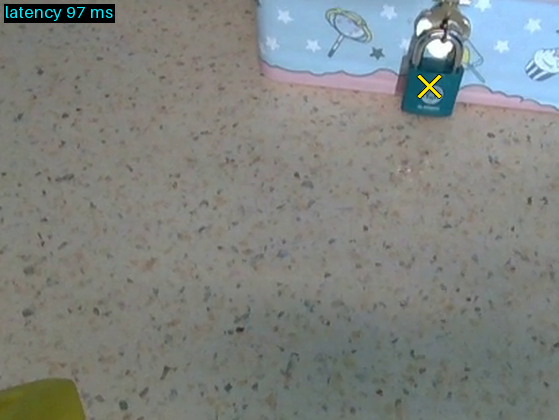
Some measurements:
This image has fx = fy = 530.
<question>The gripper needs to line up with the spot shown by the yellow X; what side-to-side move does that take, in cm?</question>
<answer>4.2 cm to the right</answer>
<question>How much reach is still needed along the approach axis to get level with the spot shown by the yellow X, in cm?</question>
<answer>17.7 cm</answer>
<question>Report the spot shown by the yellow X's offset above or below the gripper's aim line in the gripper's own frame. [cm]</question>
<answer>1.3 cm up</answer>
